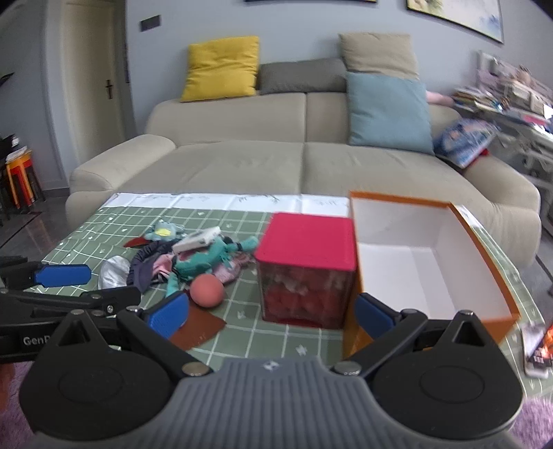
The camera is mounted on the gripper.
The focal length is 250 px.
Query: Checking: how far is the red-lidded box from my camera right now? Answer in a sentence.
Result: It's roughly 286 millimetres from the lens.
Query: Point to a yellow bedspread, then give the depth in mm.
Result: I can't answer that: there isn't a yellow bedspread in the photo.
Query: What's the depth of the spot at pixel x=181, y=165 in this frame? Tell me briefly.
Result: Around 954 millimetres.
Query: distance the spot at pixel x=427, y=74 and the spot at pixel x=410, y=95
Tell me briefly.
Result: Straight line: 384 millimetres.
